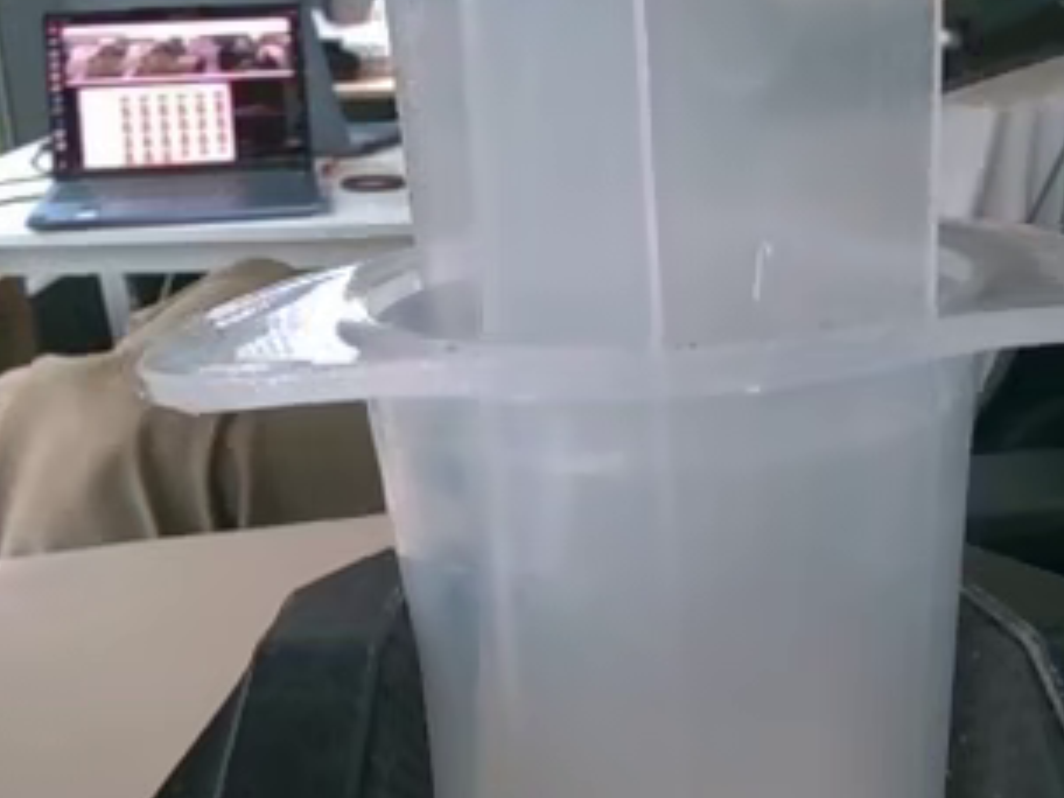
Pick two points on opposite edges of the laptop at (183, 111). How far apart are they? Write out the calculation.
Real span ≈ 25.2 cm
Edges: (49, 117), (308, 106)
Span in the image = √((308 − 49)² + (117 − 106)²) = 259 px
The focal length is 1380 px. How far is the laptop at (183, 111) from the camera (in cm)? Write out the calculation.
Distance = focal length × real span / span in the image = 1380 × 25.2 / 259 = 134.3 cm
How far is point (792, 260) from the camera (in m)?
0.07
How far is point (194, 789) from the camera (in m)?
0.07
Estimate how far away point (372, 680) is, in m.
0.08
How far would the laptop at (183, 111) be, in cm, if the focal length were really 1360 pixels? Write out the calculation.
Distance = focal length × real span / span in the image = 1360 × 25.2 / 259 = 132.3 cm
